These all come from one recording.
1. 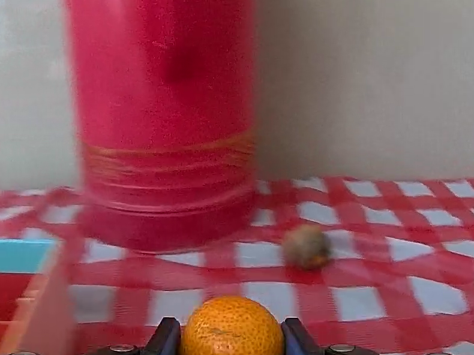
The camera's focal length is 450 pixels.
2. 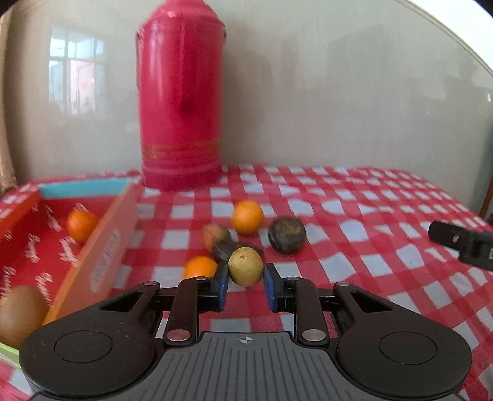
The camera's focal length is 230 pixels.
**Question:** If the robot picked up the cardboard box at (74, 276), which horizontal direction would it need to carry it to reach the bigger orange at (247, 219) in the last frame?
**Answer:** right

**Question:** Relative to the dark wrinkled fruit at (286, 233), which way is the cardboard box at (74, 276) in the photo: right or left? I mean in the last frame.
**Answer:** left

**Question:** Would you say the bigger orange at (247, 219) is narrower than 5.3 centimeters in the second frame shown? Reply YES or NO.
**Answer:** YES

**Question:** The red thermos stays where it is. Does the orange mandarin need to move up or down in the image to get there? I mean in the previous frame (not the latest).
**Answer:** up

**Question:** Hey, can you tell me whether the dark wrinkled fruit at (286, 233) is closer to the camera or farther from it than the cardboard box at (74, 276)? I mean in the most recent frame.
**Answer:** farther

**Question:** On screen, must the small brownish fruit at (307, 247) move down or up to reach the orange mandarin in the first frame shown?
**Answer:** down

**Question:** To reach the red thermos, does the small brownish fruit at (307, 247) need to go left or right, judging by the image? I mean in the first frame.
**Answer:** left

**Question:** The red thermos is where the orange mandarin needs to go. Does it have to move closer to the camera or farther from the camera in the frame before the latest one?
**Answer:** farther

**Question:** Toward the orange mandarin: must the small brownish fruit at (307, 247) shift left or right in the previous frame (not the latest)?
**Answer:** left

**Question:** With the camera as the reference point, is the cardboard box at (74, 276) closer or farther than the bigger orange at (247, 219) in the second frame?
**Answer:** closer

